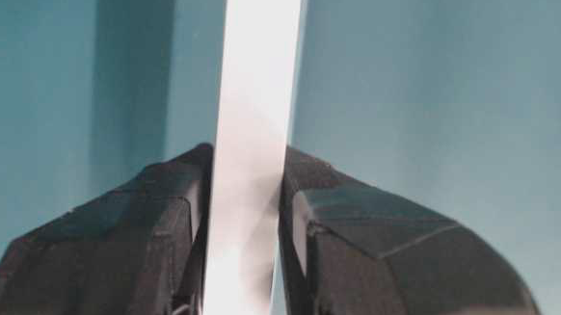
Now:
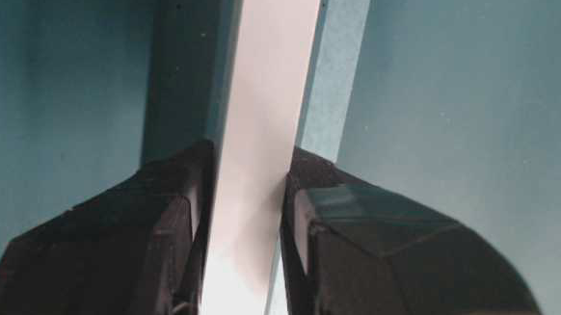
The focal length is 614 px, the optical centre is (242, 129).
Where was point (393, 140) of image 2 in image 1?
[332, 100]
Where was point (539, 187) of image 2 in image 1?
[440, 129]
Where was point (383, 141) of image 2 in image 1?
[325, 101]
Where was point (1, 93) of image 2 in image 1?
[62, 80]
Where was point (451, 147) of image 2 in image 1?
[373, 103]
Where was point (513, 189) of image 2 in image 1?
[422, 132]
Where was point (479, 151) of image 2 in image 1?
[393, 105]
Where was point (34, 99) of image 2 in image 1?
[84, 83]
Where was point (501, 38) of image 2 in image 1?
[397, 24]
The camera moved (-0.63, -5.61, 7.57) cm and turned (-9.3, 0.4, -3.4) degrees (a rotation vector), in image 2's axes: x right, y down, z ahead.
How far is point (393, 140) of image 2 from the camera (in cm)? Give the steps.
Match in image 1: (332, 100)
Lens distortion: small
With the camera's turn undone = (332, 100) rotated by (9.3, -0.4, 3.4) degrees = (334, 4)
Parallax in y = 4 − 140 = -136 px
Pixels from centre = 4 − 129 = -125 px
Depth = (focal length × move down − pixels from centre × move ahead) ÷ parallax = (614 × (-5.61) − (-125) × 7.57) ÷ (-136) = (-3444.54 − (-946.25)) ÷ (-136) = -2498.29 ÷ (-136) = 18.4 cm
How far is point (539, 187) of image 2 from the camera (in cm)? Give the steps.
Match in image 1: (440, 129)
Lens distortion: small
With the camera's turn undone = (440, 129) rotated by (9.3, -0.4, 3.4) degrees = (440, 40)
Parallax in y = 40 − 187 = -147 px
Pixels from centre = 40 − 129 = -89 px
Depth = (focal length × move down − pixels from centre × move ahead) ÷ parallax = (614 × (-5.61) − (-89) × 7.57) ÷ (-147) = (-3444.54 − (-673.73)) ÷ (-147) = -2770.81 ÷ (-147) = 18.8 cm
